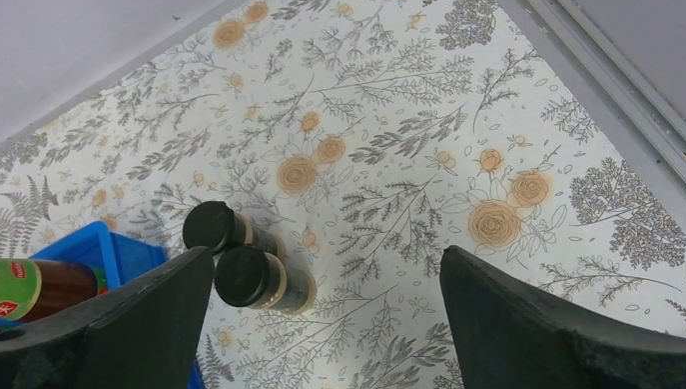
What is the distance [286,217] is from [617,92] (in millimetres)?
305

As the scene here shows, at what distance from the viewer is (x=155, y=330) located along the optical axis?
100 millimetres

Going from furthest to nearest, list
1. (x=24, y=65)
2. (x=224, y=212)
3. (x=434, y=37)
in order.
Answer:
(x=24, y=65) → (x=434, y=37) → (x=224, y=212)

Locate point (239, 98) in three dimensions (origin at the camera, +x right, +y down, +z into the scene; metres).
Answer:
(-0.111, -0.102, 0.460)

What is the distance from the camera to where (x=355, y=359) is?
346 millimetres

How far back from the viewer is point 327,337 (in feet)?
1.172

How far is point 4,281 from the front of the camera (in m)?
0.265

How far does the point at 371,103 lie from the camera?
41.6 centimetres

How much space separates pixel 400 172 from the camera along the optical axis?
38.6 centimetres

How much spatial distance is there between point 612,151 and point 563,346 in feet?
1.087

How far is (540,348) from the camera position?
0.080 m

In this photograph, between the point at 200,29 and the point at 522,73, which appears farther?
the point at 200,29

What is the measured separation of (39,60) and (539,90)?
53.5 centimetres

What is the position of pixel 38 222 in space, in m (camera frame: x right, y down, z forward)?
(-0.351, 0.032, 0.480)

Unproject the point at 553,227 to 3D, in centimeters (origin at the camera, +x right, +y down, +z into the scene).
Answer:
(16.3, 2.6, 34.0)

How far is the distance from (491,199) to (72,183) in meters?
0.453

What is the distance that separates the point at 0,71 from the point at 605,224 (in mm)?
627

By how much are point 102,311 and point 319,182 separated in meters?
0.320

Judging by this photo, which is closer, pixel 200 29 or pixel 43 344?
pixel 43 344

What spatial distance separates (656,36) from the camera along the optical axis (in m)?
0.359

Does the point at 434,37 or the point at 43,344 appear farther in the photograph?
the point at 434,37

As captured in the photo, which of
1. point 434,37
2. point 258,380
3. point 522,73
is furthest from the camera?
point 434,37

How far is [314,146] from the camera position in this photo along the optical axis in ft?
1.371
